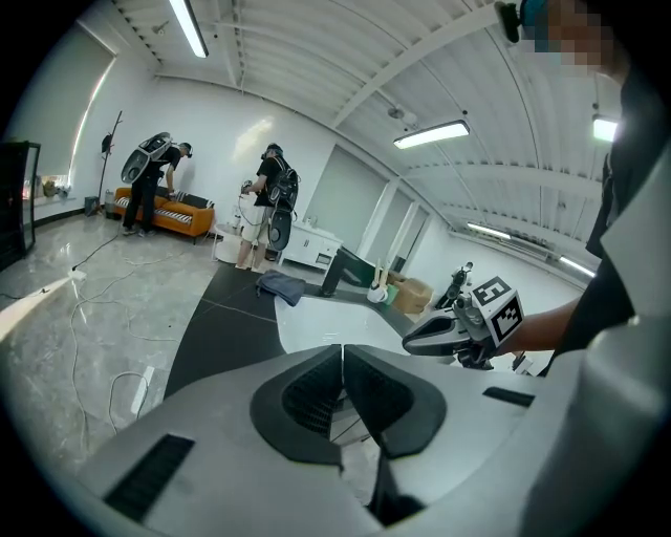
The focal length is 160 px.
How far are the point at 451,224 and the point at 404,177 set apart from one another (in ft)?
8.123

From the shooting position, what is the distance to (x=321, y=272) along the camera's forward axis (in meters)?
3.216

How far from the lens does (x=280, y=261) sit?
2.683 m

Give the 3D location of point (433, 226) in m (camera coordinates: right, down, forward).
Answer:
(2.889, -1.265, 4.259)

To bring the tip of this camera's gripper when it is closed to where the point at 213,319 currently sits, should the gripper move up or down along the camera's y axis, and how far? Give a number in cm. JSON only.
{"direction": "down", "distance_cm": 5.1}

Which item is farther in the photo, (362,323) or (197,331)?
(362,323)

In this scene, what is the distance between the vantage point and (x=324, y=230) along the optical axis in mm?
3319

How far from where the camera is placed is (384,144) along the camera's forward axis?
2583 mm

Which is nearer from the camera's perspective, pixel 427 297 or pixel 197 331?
pixel 197 331

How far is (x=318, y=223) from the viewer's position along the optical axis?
3.214m

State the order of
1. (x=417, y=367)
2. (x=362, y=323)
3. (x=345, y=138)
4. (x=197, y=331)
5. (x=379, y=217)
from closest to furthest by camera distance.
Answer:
(x=417, y=367), (x=197, y=331), (x=362, y=323), (x=345, y=138), (x=379, y=217)

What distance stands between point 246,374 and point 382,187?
4.060m

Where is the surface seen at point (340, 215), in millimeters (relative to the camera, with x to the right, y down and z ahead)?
(61, -1138, 3328)

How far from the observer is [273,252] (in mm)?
2741

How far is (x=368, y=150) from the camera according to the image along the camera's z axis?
2767 millimetres

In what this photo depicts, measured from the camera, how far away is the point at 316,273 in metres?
3.061

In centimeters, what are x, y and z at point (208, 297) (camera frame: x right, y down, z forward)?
(-30.4, 6.9, 30.9)

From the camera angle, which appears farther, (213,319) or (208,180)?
(208,180)

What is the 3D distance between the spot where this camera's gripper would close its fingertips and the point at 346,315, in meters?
0.492

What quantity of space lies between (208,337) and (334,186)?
11.002 ft

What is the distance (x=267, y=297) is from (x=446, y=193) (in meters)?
4.401

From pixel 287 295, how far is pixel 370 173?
362.2 centimetres

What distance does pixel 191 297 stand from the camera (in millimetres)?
1121

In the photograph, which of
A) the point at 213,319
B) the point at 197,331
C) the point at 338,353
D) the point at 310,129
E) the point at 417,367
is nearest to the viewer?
the point at 417,367

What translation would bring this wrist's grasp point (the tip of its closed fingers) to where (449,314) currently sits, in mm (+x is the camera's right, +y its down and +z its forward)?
(195, 31, 137)

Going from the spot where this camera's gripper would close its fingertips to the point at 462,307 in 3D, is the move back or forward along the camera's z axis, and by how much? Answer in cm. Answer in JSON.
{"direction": "forward", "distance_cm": 11.1}

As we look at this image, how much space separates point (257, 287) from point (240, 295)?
0.070m
